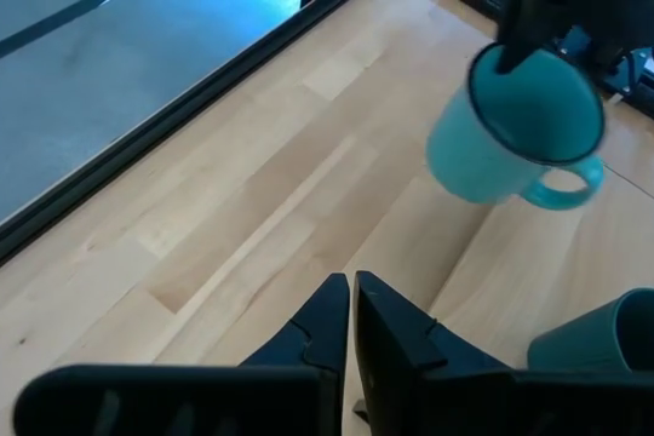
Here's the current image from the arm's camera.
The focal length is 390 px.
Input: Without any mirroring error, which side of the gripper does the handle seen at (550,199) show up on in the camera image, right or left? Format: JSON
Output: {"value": "right"}
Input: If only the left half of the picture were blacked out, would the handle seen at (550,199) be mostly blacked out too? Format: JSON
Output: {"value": "no"}
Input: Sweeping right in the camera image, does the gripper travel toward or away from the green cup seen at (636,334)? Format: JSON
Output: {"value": "toward"}
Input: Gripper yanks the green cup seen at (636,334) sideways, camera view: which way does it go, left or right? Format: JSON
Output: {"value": "left"}
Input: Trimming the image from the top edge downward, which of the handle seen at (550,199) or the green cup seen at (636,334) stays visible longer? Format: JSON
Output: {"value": "the green cup"}
